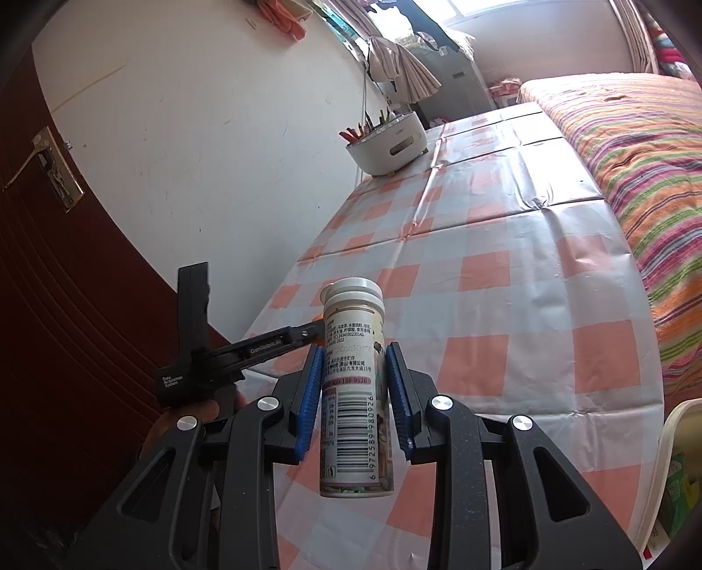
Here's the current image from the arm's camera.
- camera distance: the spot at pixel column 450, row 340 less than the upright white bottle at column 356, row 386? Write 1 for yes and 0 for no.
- 0
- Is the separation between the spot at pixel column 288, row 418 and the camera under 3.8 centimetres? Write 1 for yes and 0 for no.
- 0
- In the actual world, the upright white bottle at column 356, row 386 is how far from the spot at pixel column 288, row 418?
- Just about 2.9 centimetres.
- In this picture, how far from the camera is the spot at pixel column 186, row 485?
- It's roughly 4.1 centimetres from the lens.
